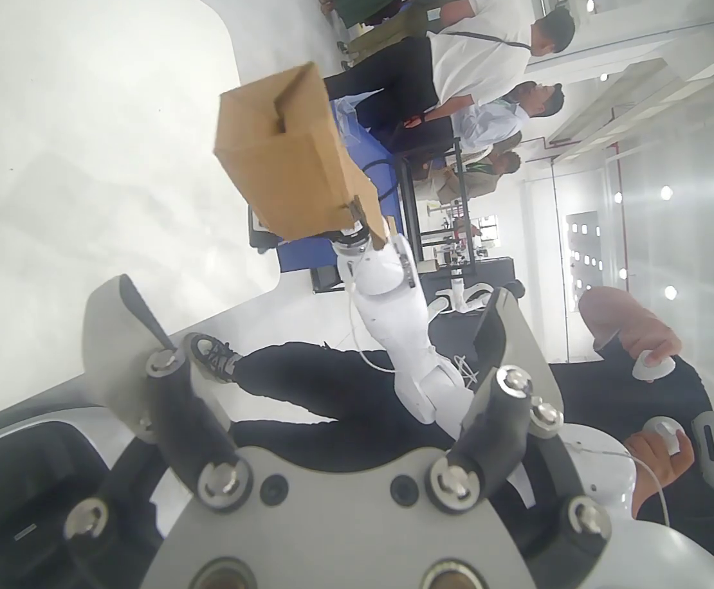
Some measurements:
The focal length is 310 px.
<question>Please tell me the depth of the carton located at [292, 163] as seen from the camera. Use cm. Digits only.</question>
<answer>20.2</answer>
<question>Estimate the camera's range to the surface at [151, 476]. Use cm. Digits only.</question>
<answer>7.3</answer>
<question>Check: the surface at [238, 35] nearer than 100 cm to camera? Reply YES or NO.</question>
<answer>NO</answer>
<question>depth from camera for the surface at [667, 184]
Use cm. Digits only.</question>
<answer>456.7</answer>
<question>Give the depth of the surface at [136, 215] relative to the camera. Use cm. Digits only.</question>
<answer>40.1</answer>
